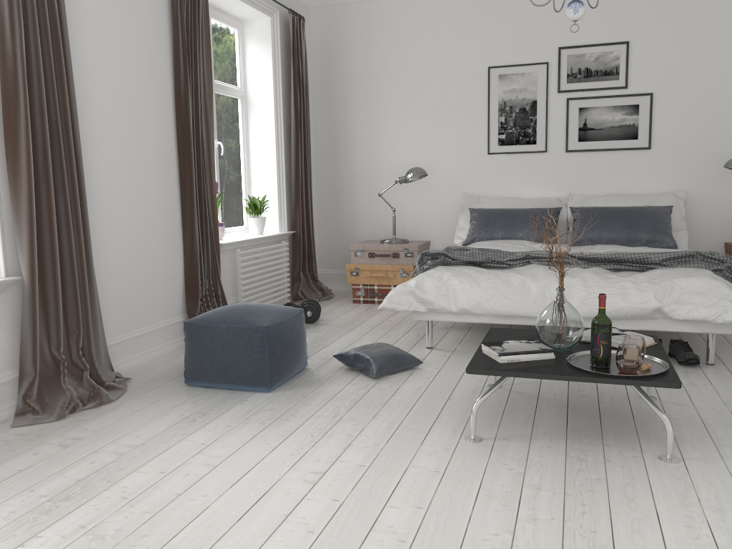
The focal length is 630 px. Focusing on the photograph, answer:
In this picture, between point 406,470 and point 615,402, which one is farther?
point 615,402

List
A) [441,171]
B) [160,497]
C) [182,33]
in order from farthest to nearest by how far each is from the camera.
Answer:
[441,171] > [182,33] > [160,497]

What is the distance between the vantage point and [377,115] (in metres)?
6.36

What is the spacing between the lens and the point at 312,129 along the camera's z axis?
655 cm

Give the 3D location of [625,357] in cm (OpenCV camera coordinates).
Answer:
(102, 33, 249)

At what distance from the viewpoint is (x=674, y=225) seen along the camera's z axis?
531 centimetres

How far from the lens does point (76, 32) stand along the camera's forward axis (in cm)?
346

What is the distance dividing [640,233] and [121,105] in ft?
13.0

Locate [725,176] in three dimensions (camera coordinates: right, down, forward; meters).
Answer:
(3.10, -0.85, 5.48)

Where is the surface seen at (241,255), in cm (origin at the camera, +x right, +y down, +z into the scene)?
(-102, -16, 523)

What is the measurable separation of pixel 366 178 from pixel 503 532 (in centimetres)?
488

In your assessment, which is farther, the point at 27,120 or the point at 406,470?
the point at 27,120

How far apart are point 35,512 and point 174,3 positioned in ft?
10.9

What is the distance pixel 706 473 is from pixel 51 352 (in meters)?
2.98

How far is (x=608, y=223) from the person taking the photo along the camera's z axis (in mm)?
5227

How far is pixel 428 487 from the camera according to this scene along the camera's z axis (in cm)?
226

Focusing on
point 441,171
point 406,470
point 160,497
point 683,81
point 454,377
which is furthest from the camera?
point 441,171

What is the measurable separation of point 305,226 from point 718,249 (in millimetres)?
3731

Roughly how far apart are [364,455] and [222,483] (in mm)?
564

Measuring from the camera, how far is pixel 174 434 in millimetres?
2815

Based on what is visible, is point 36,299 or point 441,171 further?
point 441,171

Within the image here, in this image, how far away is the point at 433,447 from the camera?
8.59ft

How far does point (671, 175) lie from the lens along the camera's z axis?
5606 millimetres
